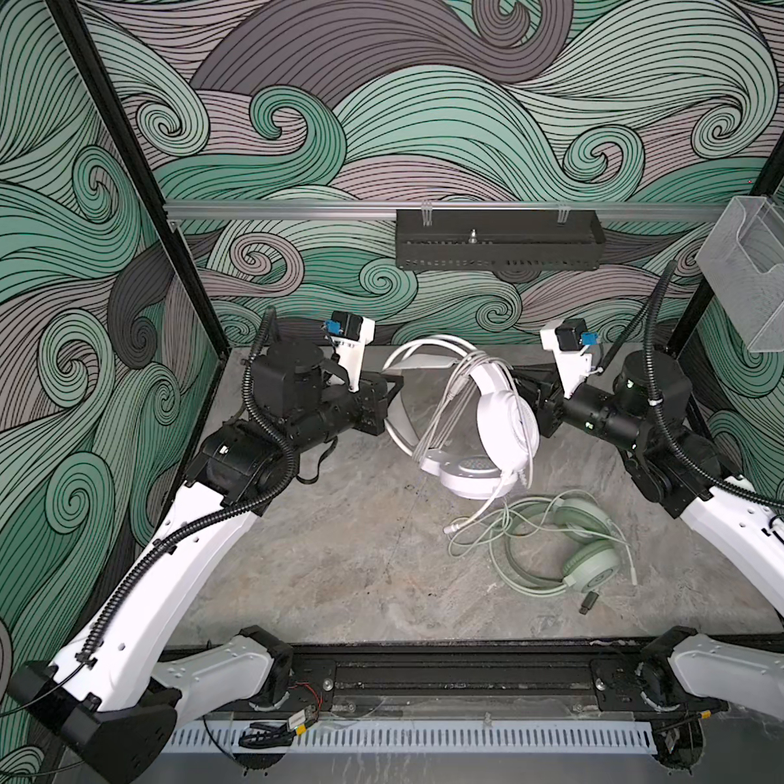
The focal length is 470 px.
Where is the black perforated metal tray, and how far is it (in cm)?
(506, 243), 97.7 cm
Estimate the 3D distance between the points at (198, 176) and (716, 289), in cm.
106.8
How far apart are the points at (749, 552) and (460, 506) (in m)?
0.568
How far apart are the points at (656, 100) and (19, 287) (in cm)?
106.1
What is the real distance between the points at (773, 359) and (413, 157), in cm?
81.8
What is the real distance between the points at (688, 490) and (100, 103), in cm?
106.8
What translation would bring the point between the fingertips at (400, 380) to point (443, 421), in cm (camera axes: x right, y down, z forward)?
5.9, 5.2, -7.8
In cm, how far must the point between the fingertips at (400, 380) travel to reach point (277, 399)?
23.0
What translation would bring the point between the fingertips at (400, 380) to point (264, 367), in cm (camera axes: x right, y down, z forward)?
-11.9, -1.0, -20.5
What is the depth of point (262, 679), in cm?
63.4
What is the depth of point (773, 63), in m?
0.799
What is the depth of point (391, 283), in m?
1.157
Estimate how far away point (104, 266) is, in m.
0.837
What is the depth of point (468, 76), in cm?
81.0
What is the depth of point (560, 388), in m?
0.582
